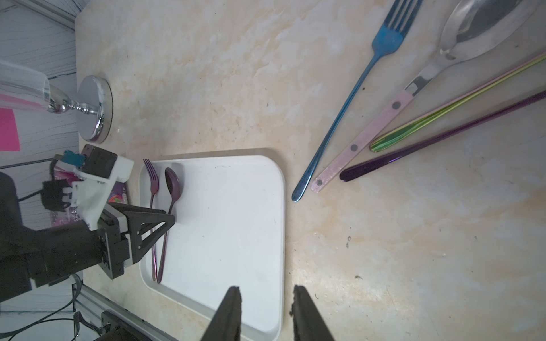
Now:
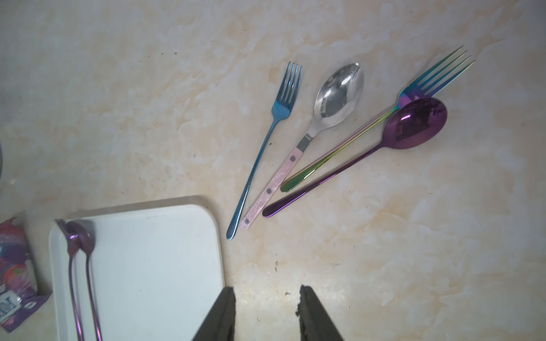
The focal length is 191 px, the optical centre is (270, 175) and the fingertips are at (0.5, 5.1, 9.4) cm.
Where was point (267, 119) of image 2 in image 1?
[363, 56]
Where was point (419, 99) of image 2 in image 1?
out of view
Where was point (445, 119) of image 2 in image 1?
out of view
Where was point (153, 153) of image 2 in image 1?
[227, 103]
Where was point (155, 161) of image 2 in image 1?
[227, 111]
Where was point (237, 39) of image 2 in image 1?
out of view
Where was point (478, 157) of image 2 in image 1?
out of view
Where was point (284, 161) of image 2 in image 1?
[381, 111]
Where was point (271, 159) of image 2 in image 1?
[362, 109]
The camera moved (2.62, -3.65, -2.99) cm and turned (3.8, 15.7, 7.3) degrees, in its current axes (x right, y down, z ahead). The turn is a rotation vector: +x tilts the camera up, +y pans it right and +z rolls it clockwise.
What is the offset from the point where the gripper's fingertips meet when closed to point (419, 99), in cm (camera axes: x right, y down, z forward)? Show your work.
Match in image 1: out of view, so can't triangulate
Depth by eye ~ 18.9 cm
Right of the camera ~ 14.7 cm
Down from the camera ~ -7.0 cm
Offset = (right, down, depth) - fingertips = (14.7, -7.0, 18.9) - (0.5, 5.1, 9.4) = (14.2, -12.1, 9.5) cm
Would closing now pinch that exact spot? no
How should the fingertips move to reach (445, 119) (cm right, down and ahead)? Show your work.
Match in image 1: out of view, so can't triangulate
Depth by eye ~ 17.8 cm
Right of the camera ~ 16.3 cm
Down from the camera ~ -4.9 cm
Offset = (right, down, depth) - fingertips = (16.3, -4.9, 17.8) - (0.5, 5.1, 9.4) = (15.8, -10.0, 8.4) cm
Would closing now pinch that exact spot? no
